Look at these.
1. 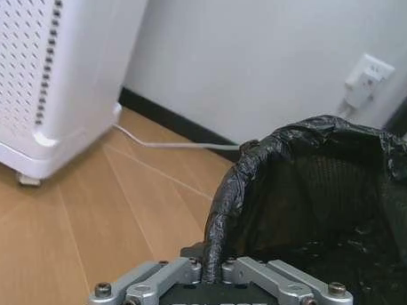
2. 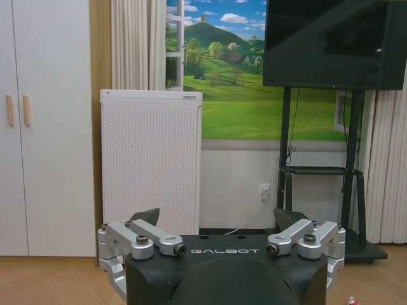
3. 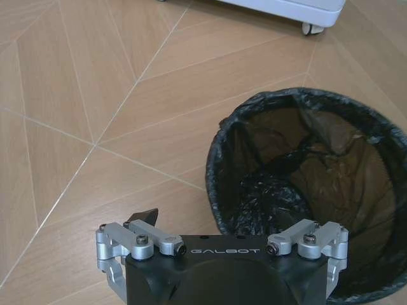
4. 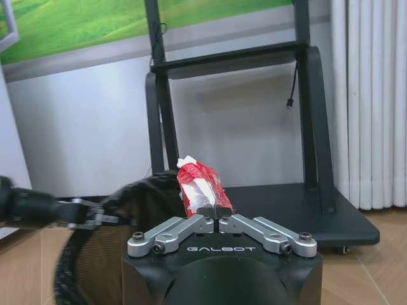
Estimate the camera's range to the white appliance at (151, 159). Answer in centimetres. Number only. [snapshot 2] 140.6
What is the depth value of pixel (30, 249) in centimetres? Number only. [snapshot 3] 49.0
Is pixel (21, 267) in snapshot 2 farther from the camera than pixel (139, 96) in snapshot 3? yes
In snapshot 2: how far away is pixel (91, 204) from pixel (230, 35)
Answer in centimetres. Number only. 148.9
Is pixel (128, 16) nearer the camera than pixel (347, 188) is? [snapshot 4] no
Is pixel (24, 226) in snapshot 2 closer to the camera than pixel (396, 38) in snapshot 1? no
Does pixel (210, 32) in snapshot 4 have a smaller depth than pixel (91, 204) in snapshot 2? yes
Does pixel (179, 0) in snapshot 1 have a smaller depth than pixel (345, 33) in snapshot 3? no
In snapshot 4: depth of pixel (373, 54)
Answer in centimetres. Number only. 77.4
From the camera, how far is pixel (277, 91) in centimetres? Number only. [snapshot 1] 98.3
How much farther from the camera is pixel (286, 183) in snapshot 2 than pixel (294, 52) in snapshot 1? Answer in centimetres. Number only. 78.5
